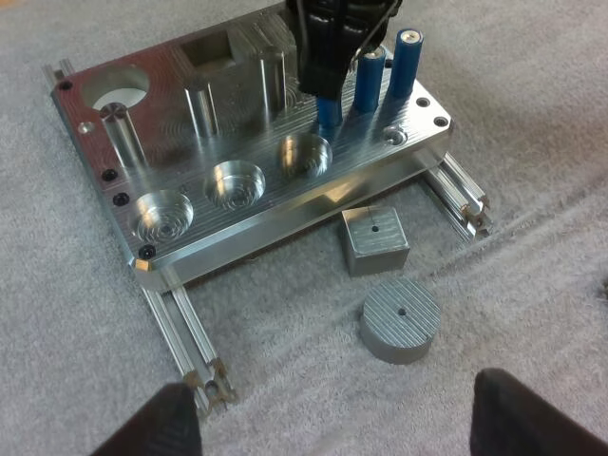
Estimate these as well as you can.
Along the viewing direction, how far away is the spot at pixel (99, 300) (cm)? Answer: 39.9 centimeters
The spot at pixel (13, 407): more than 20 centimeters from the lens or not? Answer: yes
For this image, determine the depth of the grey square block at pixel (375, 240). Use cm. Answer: 39.4 centimeters
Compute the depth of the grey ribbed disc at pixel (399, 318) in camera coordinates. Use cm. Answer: 36.5 centimeters
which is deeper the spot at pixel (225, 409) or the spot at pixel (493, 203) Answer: the spot at pixel (493, 203)
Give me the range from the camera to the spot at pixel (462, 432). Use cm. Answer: 35.6 centimeters
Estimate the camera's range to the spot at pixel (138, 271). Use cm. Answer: 35.4 centimeters
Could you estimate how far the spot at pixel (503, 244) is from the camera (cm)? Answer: 42.7 centimeters
